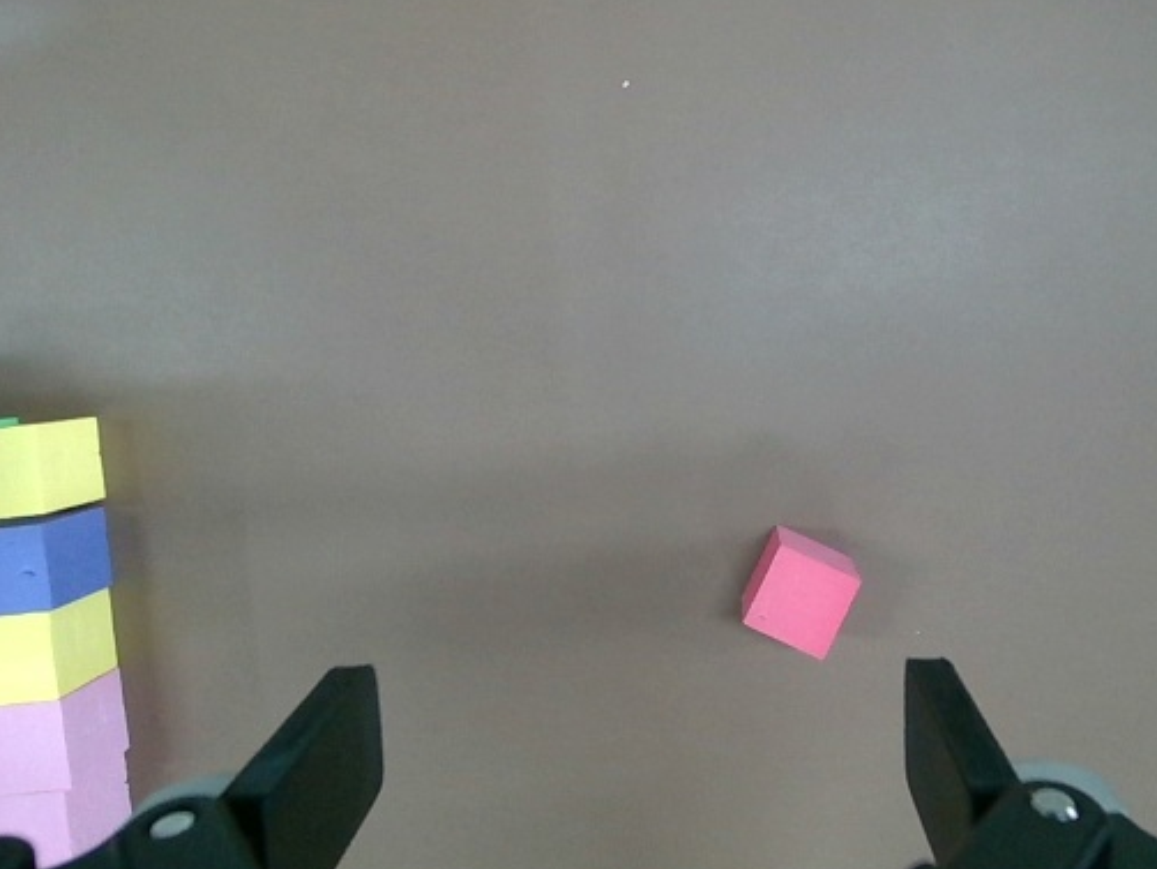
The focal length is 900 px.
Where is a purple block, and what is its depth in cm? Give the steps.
Pixel: (47, 563)
Edge pixels: (29, 524), (45, 610)
Span in pixels = √((45 − 29)² + (610 − 524)²) = 87 px
Physical span ≈ 6.0 cm
Depth = focal length × physical span ÷ span in pixels = 900 × 6.0 ÷ 87 = 62.1 cm
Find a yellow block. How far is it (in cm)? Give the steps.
Pixel: (38, 655)
Edge pixels: (34, 614), (52, 700)
Span in pixels = √((52 − 34)² + (700 − 614)²) = 88 px
Physical span ≈ 6.1 cm
Depth = focal length × physical span ÷ span in pixels = 900 × 6.1 ÷ 88 = 62.4 cm
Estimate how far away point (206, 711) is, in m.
0.670
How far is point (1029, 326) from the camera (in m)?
0.631
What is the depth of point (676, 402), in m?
0.646
